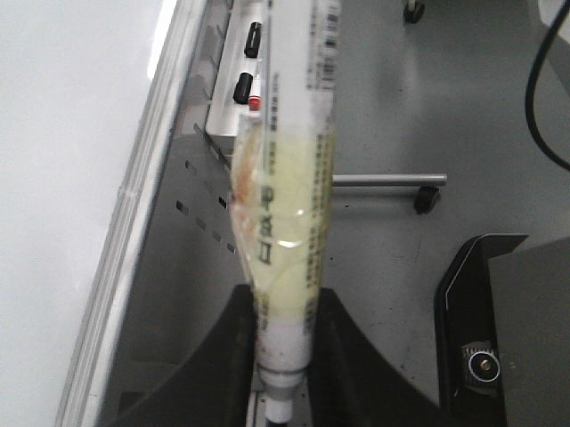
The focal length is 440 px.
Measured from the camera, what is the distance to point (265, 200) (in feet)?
0.32

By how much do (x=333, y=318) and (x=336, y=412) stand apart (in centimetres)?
2.3

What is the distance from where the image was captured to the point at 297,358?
0.11 m

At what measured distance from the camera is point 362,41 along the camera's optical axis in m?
1.33

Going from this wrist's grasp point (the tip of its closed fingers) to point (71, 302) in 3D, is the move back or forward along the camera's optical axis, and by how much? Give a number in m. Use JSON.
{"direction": "forward", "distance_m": 0.104}

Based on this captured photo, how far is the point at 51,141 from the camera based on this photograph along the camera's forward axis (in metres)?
0.24

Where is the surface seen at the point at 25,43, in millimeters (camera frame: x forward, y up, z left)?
(242, 83, 142)

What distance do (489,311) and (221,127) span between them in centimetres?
63.7

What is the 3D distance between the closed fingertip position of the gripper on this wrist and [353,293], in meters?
0.97

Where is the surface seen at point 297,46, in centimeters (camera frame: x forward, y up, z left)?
(8.7, 2.9, -0.2)

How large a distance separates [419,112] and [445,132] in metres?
0.09

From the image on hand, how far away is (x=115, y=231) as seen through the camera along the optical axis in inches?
9.37

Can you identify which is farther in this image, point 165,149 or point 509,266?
point 509,266

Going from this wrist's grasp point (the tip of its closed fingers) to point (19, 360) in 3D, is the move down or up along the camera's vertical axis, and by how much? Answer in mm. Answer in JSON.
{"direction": "down", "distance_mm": 43}

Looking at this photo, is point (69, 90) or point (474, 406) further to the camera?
point (474, 406)

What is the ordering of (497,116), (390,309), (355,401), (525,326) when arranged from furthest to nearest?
(497,116) → (390,309) → (525,326) → (355,401)

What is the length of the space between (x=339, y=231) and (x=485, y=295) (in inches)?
15.11

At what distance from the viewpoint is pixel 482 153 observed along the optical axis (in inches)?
44.03

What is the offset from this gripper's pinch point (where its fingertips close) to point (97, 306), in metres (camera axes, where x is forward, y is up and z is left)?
(0.107, -0.023, 0.095)

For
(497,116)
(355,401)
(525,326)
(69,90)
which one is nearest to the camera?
(355,401)

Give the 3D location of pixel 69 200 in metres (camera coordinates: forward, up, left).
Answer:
(0.233, -0.003, 0.113)

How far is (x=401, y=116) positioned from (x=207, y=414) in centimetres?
121.5

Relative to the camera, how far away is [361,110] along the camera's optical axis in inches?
48.80

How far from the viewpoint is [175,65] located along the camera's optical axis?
285 mm

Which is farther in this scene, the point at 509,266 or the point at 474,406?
the point at 474,406

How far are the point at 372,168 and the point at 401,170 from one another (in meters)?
0.07

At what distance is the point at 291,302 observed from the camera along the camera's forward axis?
0.332 ft
